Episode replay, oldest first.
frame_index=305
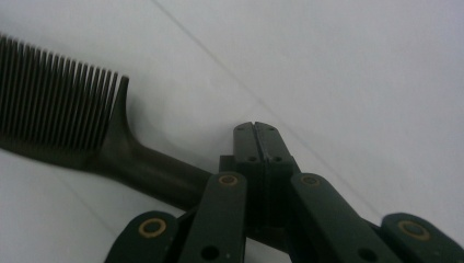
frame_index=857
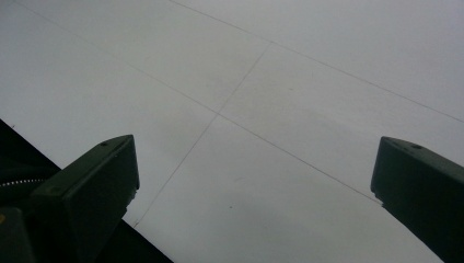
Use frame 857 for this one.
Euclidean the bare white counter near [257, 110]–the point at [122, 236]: 14 centimetres.
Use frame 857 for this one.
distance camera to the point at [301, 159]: 19 centimetres.
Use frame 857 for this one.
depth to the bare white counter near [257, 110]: 21 centimetres.
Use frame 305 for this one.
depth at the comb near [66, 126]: 9 centimetres.
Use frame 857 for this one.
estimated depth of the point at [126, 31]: 26 centimetres.
